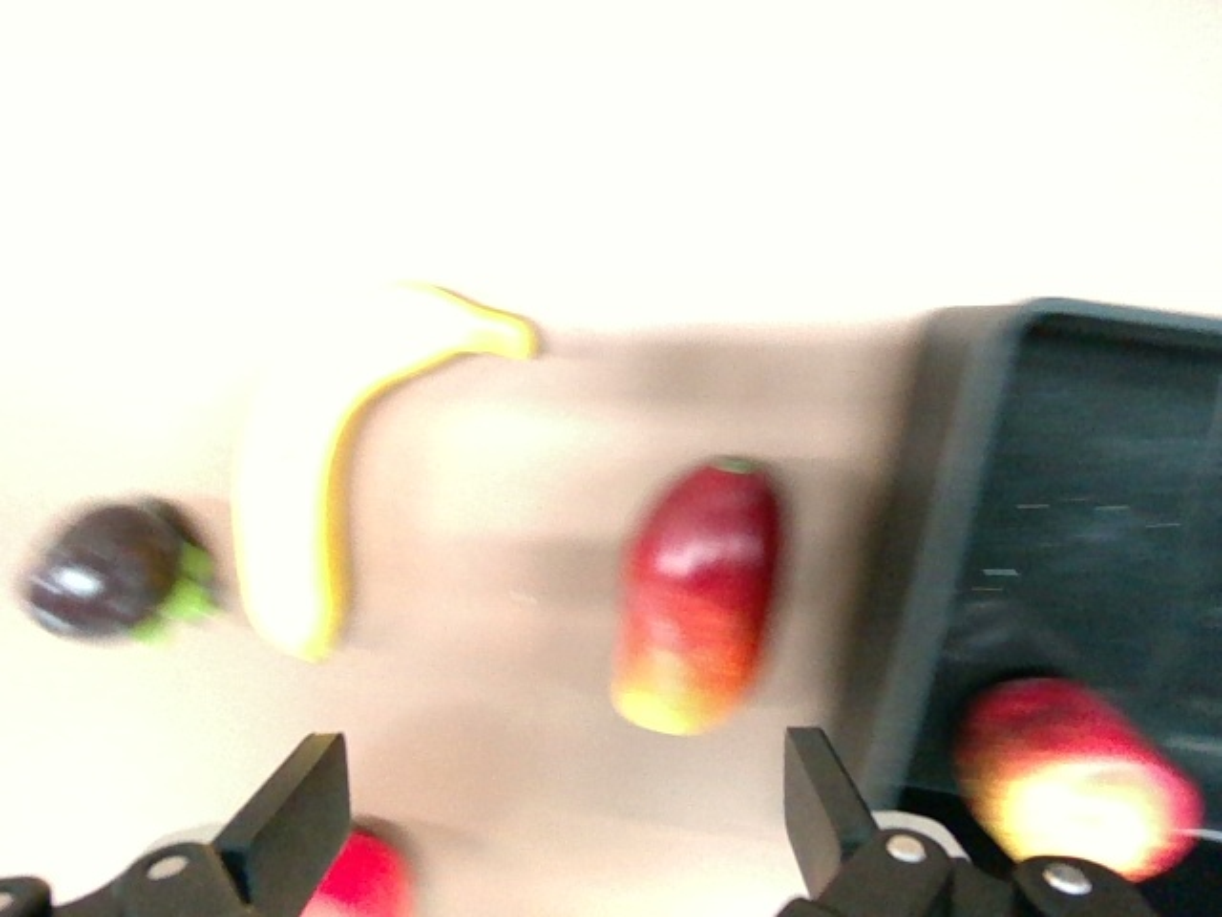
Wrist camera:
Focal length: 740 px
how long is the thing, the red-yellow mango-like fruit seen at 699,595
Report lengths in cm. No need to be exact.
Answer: 11 centimeters.
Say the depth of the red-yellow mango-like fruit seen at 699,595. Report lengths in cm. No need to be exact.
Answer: 27 centimeters.
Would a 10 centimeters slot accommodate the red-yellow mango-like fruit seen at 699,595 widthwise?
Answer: Yep.
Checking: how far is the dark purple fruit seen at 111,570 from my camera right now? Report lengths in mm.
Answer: 310 millimeters.
